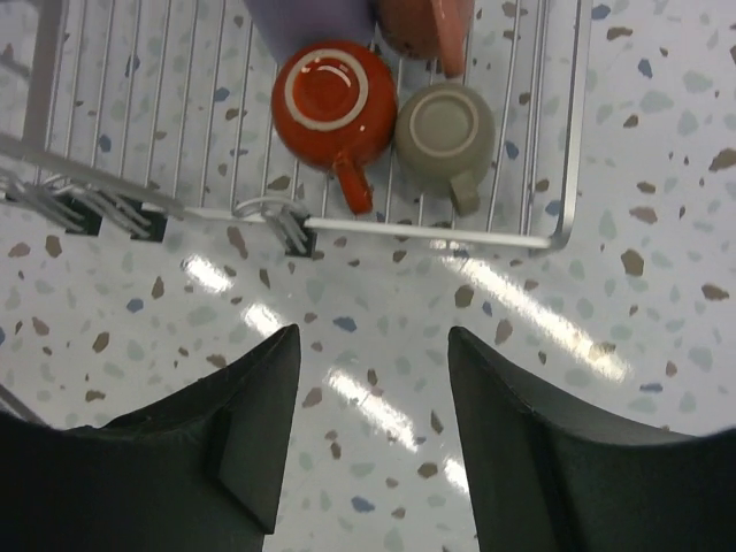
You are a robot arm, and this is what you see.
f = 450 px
1. As the camera sees it, how much left or right, up or down, and forward or back does the orange-red mug at [426, 29] need to travel to get to the beige cup at [445, 132]?
[A] 0.9 centimeters right, then 7.2 centimeters up, then 1.8 centimeters back
[B] 0.9 centimeters right, then 7.2 centimeters down, then 1.8 centimeters back
[B]
2. Which horizontal direction does the beige cup at [445, 132] take toward the orange-red cup at [334, 98] in this image, right or left?
[A] right
[B] left
[B]
3. right or left: where does the lavender cup at [290, 25] have to go to get to the beige cup at [445, 132]?
[A] right
[B] left
[A]
